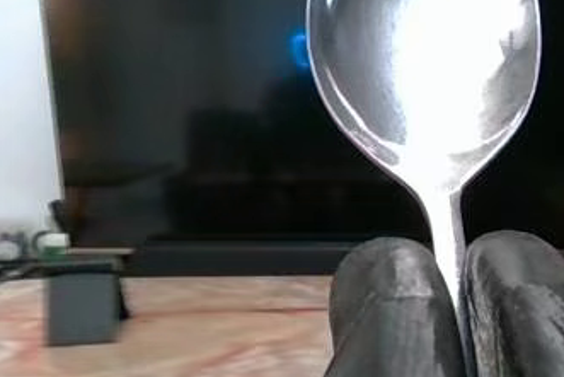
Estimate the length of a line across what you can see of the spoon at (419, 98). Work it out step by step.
True size ~ 3.6 cm
Opposite edges: (322, 98), (532, 98)
Size in pixels = 532 - 322 = 210 px
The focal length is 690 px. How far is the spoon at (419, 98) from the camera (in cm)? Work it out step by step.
Distance = focal length * true size / size in pixels = 690 * 3.6 / 210 = 11.8 cm
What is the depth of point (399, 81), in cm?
11.5
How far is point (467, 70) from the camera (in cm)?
11.6
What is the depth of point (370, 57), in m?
0.115
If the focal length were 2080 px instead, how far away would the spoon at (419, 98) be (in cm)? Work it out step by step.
Distance = focal length * true size / size in pixels = 2080 * 3.6 / 210 = 35.7 cm
